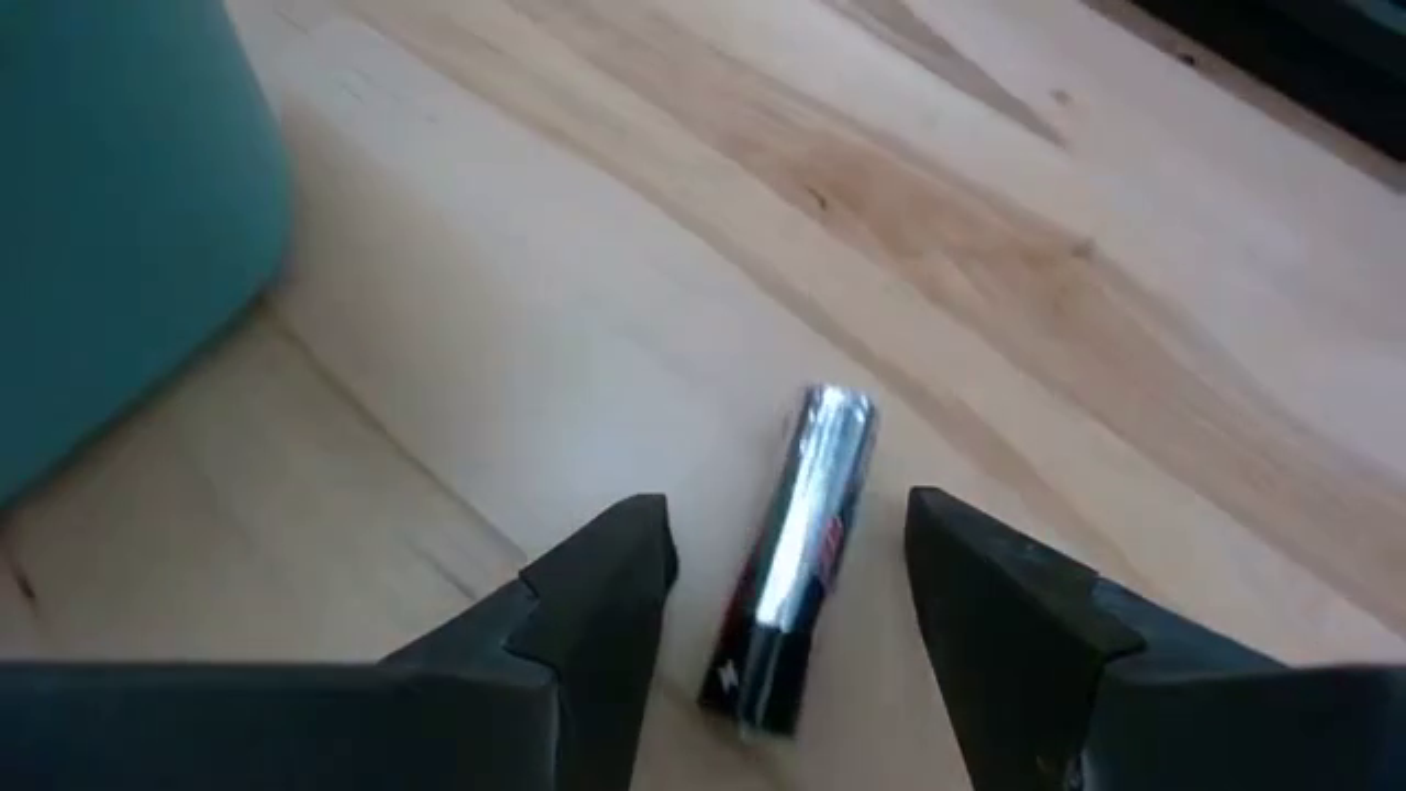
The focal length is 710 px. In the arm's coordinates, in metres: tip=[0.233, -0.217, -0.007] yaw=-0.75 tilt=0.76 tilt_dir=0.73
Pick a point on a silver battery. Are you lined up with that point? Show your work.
Silver battery: at (794, 559)
Spot straight below the gripper: (783, 520)
Gap right in the image ≈ 0.000 m
Gap up in the image ≈ -0.006 m
Image right, in the arm's axes = (cos(yaw), sin(yaw)) = (cos(-0.75), sin(-0.75)) = (0.732, -0.682)
Image up, in the arm's axes = (-sin(yaw), cos(yaw)) = (0.682, 0.732)
Move = gap right · image right + gap up · image up = 0.000 · (0.732, -0.682) + (-0.006) · (0.682, 0.732) = (-0.004, -0.004) m
Goal = tip + move = (0.233, -0.217) + (-0.004, -0.004) = (0.229, -0.221) m
Length of the move = √((-0.004)² + (-0.004)²) = 0.006 m
Lined up (within 0.02 m)? 0.006 < 0.02, so yes
